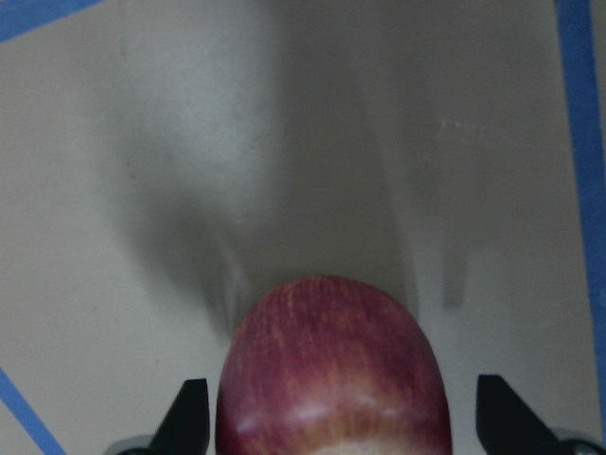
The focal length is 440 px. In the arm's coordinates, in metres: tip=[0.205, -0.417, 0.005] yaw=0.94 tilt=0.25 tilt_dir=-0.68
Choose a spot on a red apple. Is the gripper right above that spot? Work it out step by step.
Red apple: at (331, 373)
Going straight down, the gripper lands at: (337, 360)
Error right in the image ≈ -0.004 m
Error up in the image ≈ 0.033 m, after correcting for the viewing angle (in raw pixels, the point is below the landing spot)
Image right, in the arm's axes = (cos(yaw), sin(yaw)) = (cos(0.94), sin(0.94)) = (0.590, 0.808)
Image up, in the arm's axes = (-sin(yaw), cos(yaw)) = (-0.808, 0.590)
Move = error right × image right + error up × image up = -0.004 × (0.590, 0.808) + 0.033 × (-0.808, 0.590) = (-0.029, 0.016) m
Target = tip + move = (0.205, -0.417) + (-0.029, 0.016) = (0.176, -0.401) m
Length of the move = √((-0.029)² + 0.016²) = 0.033 m
Lined up (within 0.02 m)? 0.033 ≥ 0.02, so no
